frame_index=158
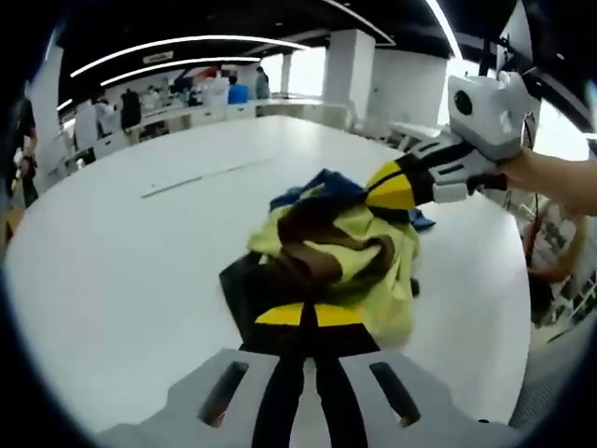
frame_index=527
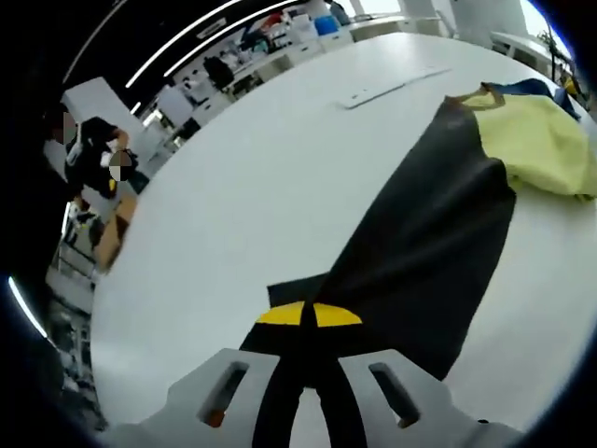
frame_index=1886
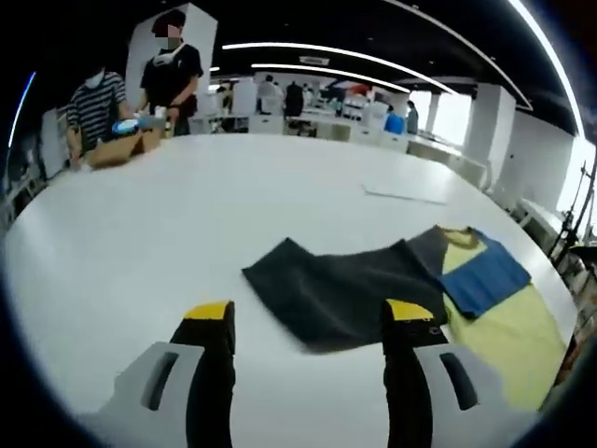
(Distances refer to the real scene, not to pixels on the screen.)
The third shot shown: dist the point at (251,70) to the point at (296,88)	12.6 ft.
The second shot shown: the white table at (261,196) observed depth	0.8 ft.
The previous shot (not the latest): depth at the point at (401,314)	0.4 ft.
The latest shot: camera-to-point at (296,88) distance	6.1 ft.
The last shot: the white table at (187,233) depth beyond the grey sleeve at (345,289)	0.2 ft.
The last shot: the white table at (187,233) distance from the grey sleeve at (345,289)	0.8 ft.
